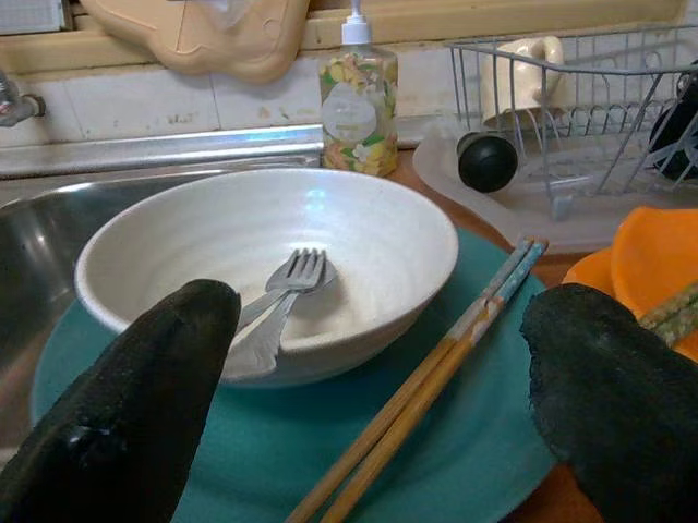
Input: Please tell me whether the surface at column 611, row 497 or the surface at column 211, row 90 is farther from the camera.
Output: the surface at column 211, row 90
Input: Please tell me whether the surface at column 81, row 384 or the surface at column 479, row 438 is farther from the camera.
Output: the surface at column 479, row 438
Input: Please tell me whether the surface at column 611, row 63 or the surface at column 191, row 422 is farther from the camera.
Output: the surface at column 611, row 63
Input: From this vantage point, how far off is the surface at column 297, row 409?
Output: approx. 19.0 centimeters
